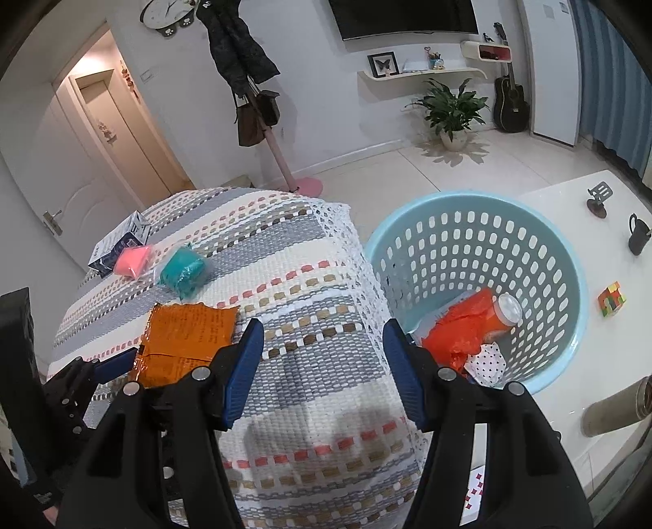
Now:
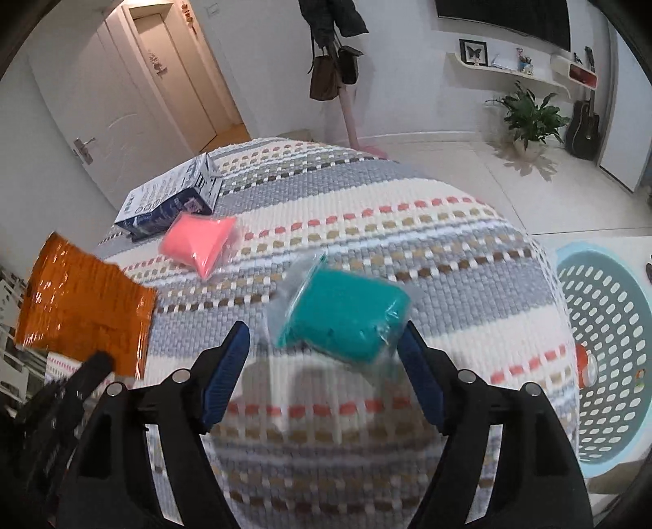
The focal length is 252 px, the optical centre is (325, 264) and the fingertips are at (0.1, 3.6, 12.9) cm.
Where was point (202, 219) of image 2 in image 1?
[135, 248]
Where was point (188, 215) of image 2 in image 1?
[128, 248]
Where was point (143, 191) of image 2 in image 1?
[103, 242]
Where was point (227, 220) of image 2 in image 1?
[148, 247]
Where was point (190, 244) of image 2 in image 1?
[128, 264]
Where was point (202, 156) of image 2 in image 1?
[134, 212]
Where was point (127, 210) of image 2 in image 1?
[95, 255]
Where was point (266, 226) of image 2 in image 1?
[167, 245]
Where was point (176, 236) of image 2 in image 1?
[122, 262]
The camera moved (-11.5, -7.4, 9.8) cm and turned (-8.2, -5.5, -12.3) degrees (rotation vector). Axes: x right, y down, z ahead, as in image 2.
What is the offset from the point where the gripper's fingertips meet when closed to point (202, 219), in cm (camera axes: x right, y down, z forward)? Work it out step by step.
Same point in image 1: (135, 248)
Lens distortion: too large to triangulate
Depth by eye ~ 17.5 cm
Right of the camera ~ -9.5 cm
Down from the camera ~ -3.5 cm
From the fingertips = (right, down, depth) - fingertips = (-9.5, -3.5, 17.5) - (0.1, 3.6, 12.9) = (-9.6, -7.1, 4.6) cm
Between the fingers? no
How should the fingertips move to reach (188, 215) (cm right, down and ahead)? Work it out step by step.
Same point in image 1: (128, 248)
Lens distortion: too large to triangulate
Depth by eye ~ 17.8 cm
Right of the camera ~ -11.0 cm
Down from the camera ~ -3.9 cm
From the fingertips = (right, down, depth) - fingertips = (-11.0, -3.9, 17.8) - (0.1, 3.6, 12.9) = (-11.1, -7.5, 4.9) cm
Between the fingers? no
